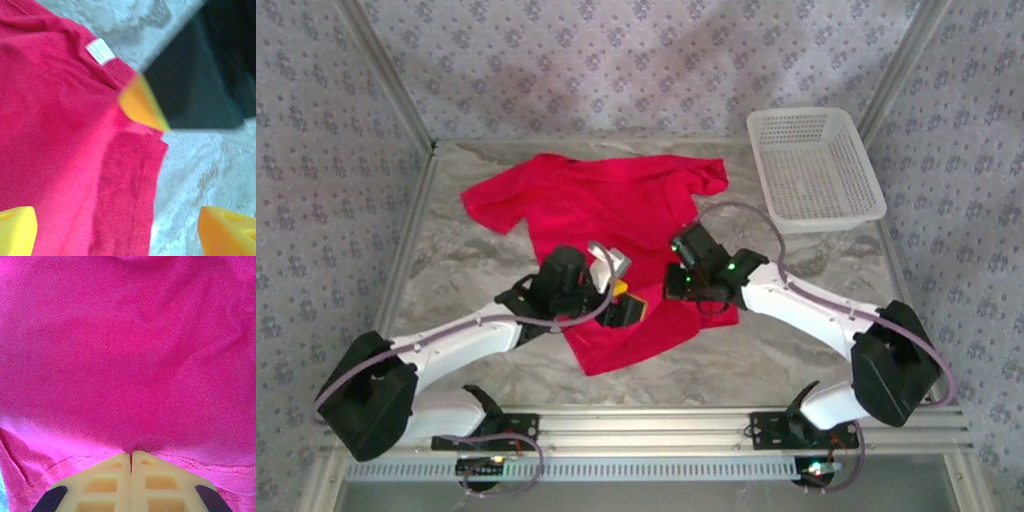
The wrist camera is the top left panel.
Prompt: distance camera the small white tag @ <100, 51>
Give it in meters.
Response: Roughly 0.284 m.

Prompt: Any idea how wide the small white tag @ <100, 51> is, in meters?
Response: Roughly 0.033 m.

